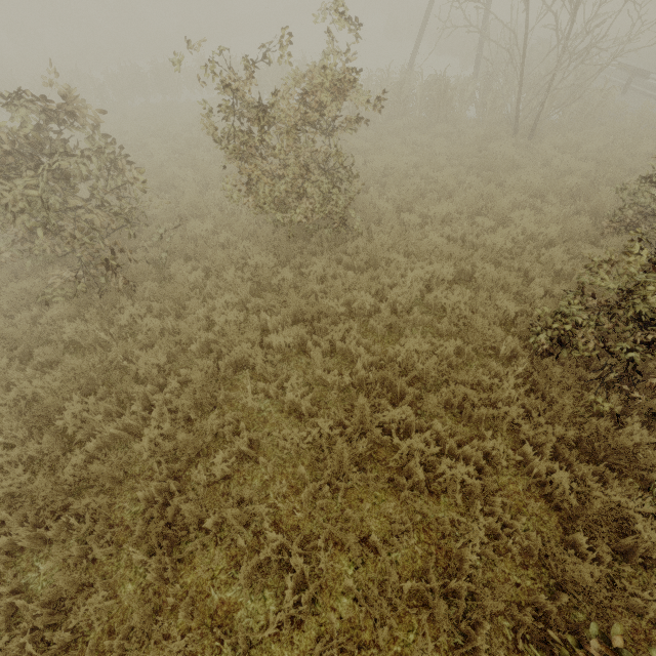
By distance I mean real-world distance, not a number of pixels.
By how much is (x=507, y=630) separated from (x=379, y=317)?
14.8 feet

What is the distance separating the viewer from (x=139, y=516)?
432 cm

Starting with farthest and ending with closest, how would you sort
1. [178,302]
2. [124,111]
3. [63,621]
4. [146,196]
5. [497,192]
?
1. [124,111]
2. [146,196]
3. [497,192]
4. [178,302]
5. [63,621]

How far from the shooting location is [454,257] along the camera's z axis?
23.5 ft

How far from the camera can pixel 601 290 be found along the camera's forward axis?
5.47 meters

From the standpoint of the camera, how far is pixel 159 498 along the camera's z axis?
4238mm

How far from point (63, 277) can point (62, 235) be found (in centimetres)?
105

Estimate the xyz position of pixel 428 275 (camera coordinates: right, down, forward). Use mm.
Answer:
(2091, -1093, 6793)

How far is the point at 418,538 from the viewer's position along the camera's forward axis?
402cm

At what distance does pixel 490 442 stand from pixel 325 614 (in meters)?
2.90

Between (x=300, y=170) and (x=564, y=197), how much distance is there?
744cm

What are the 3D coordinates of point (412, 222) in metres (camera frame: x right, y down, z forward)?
(2.11, -2.62, 8.19)

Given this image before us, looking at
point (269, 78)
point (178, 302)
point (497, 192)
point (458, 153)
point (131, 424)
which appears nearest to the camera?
point (131, 424)

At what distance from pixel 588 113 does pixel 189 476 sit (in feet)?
58.7

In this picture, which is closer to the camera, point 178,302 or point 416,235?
point 178,302

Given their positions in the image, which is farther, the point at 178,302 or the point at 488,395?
the point at 178,302

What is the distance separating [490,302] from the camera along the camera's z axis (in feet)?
20.6

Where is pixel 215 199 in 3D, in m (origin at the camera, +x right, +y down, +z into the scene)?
(-3.48, -3.98, 10.16)

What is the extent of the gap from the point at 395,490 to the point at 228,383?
3169mm

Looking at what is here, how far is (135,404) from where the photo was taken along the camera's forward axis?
17.0 feet

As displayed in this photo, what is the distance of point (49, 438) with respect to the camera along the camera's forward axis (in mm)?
4656

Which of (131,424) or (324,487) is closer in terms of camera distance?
(324,487)

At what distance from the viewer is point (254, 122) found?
18.6ft
